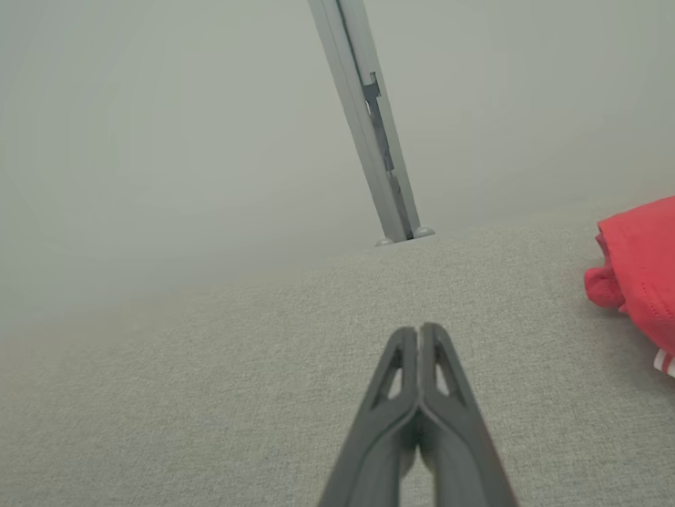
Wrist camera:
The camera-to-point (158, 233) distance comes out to 89.2 cm.
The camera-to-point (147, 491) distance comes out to 28.2 cm.
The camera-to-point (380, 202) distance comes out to 79.8 cm.
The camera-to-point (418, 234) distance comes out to 80.5 cm.
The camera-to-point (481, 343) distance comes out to 29.2 cm.
